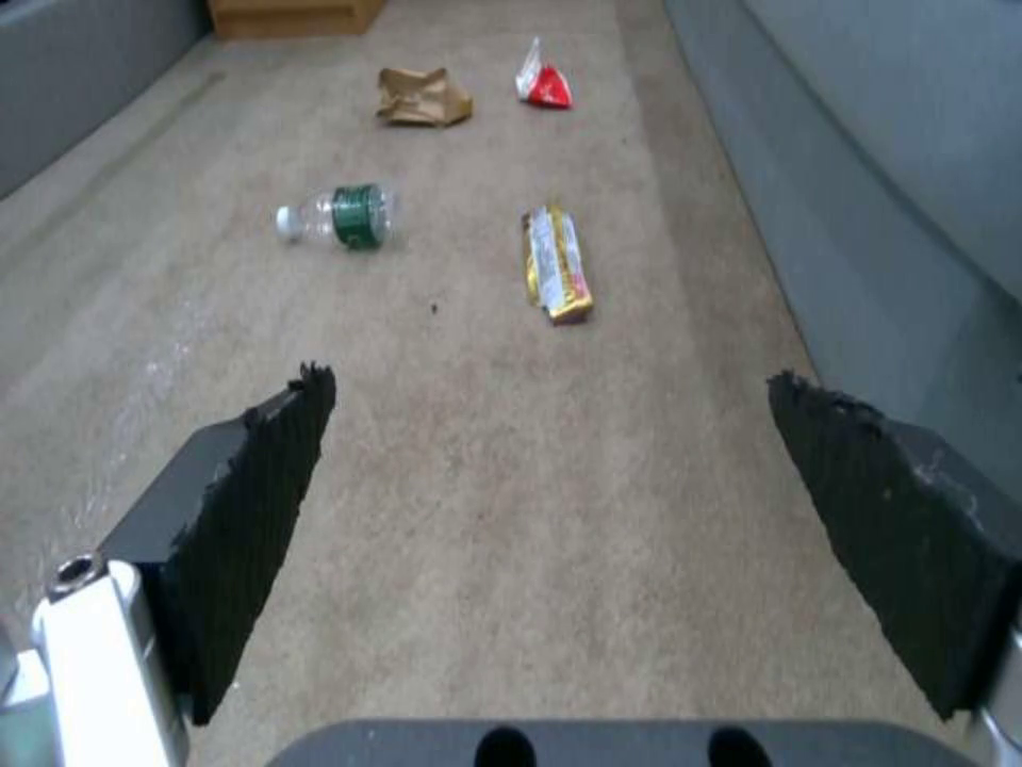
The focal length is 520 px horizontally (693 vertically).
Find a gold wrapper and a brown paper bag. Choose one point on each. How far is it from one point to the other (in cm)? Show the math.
Gold wrapper: at (557, 262), depth ≈ 64.9 cm
Brown paper bag: at (423, 96), depth ≈ 96.5 cm
Difference in the image plane ≈ 36.6 cm
Depth difference = 96.5 - 64.9 = 31.6 cm
Straight-line distance = √(difference in the image plane² + depth difference²) = √(36.6² + 31.6²) = 48.4 cm
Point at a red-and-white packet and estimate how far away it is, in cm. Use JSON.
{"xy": [541, 83], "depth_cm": 101.3}
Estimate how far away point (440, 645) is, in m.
0.40
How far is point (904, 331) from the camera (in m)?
0.41
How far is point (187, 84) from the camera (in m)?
1.20
